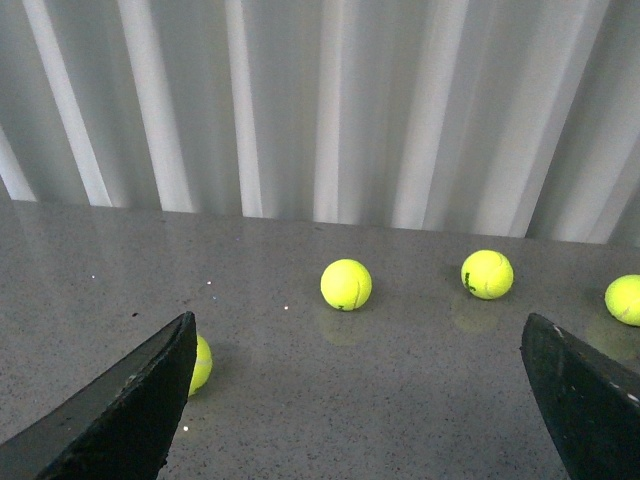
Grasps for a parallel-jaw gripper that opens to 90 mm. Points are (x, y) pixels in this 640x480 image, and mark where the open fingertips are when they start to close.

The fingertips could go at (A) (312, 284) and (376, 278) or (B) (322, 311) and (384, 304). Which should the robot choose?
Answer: A

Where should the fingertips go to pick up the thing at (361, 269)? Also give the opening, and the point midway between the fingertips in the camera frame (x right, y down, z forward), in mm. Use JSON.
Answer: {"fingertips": [[317, 288], [375, 285]], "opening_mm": 81, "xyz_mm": [37, 55, 540]}

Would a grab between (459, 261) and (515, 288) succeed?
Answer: Yes

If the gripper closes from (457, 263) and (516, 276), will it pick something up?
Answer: Yes

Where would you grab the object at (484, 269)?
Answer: [[458, 265], [516, 284]]

